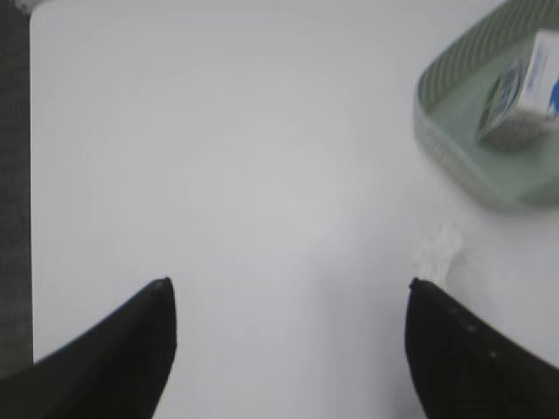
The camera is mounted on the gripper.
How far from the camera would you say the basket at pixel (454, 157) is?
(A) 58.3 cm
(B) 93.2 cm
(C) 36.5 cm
(C)
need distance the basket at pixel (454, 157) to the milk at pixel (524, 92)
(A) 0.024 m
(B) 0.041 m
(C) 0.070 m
(C)
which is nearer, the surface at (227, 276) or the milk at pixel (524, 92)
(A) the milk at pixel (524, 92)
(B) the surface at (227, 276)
(A)
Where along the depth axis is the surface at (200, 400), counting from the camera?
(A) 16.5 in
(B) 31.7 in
(A)
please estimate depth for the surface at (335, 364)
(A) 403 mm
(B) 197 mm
(A)
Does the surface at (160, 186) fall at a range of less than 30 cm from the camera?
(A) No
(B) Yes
(A)
